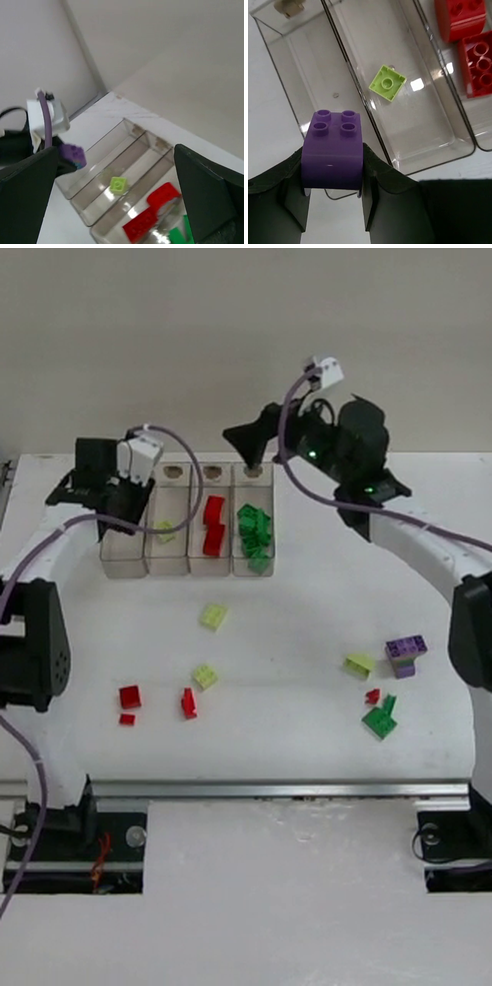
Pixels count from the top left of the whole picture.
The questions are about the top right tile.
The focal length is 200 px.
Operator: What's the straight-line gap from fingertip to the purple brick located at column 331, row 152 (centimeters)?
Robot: About 4.7 centimeters.
